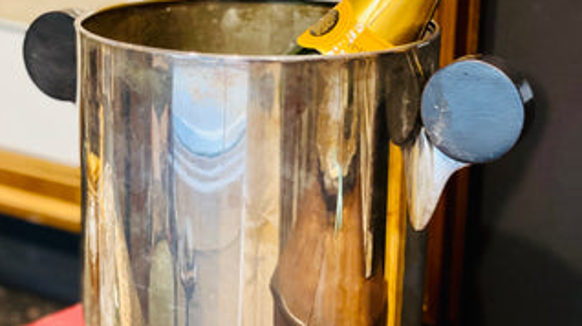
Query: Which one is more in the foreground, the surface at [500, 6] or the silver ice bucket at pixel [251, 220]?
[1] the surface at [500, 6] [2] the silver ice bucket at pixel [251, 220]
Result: [2]
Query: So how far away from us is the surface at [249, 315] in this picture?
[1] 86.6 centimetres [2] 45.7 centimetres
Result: [1]
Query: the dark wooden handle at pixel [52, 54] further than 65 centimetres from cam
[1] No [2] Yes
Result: [2]
